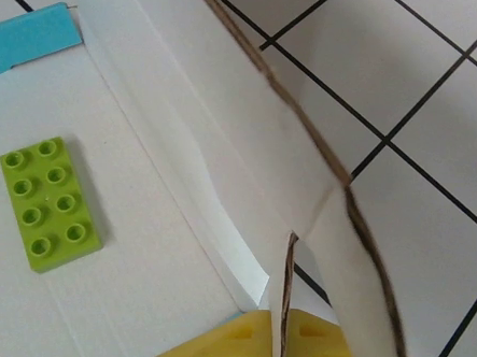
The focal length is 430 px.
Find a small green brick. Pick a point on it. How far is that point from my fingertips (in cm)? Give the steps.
Where the fingertips would meet: pixel (274, 335), depth ≈ 9.3 cm
Small green brick: pixel (51, 209), depth ≈ 21.1 cm
Ahead = object depth − fingertip depth = 21.1 − 9.3 = 11.8 cm
Right of the fingertips ≈ -10.9 cm
Down from the fingertips ≈ -1.9 cm
Straight-line distance = √(ahead² + right² + down²) = √(11.8² + (-10.9)² + (-1.9)²) = 16.2 cm
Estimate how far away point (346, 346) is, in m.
0.073
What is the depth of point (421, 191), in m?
0.258
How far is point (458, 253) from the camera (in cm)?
24.7
